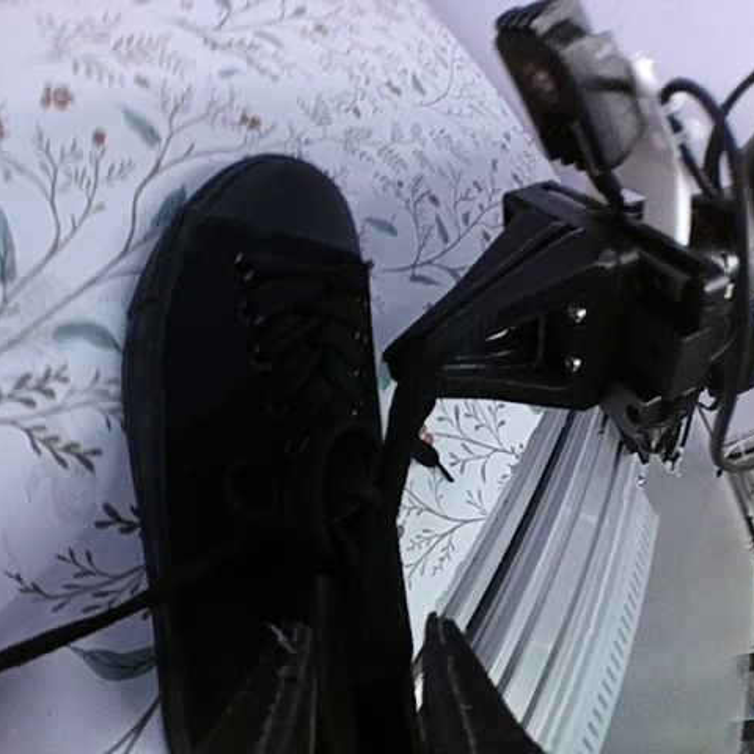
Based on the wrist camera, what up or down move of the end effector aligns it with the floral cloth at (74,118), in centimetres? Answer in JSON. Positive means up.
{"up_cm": 10.3}
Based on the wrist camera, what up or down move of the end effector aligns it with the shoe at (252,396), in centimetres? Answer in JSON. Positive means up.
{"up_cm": 1.5}
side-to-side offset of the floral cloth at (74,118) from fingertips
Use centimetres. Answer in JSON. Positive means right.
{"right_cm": -12.4}
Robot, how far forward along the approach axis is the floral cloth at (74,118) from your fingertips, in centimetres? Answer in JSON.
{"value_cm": 15.0}
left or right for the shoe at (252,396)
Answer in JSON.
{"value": "left"}
